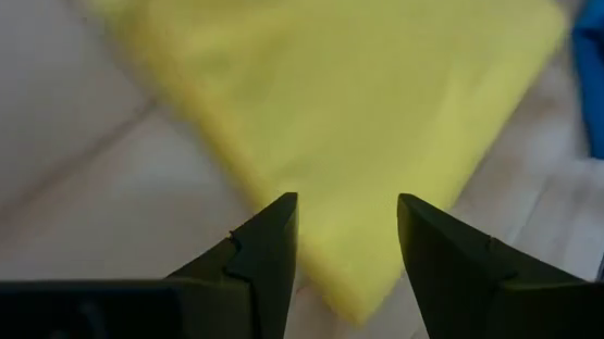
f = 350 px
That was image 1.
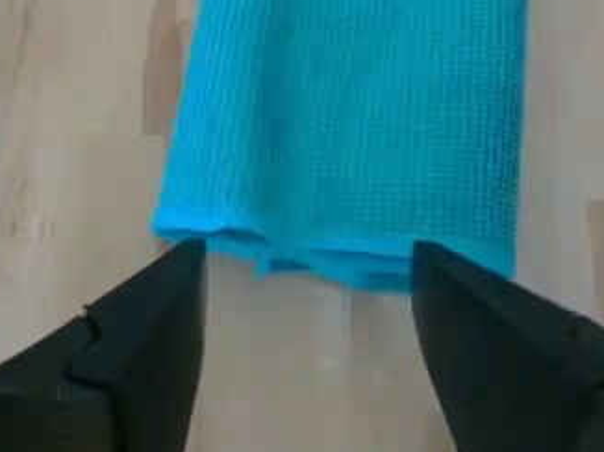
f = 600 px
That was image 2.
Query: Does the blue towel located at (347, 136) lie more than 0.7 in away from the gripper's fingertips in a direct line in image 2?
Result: yes
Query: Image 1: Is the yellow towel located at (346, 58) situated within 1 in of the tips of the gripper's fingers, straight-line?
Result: no
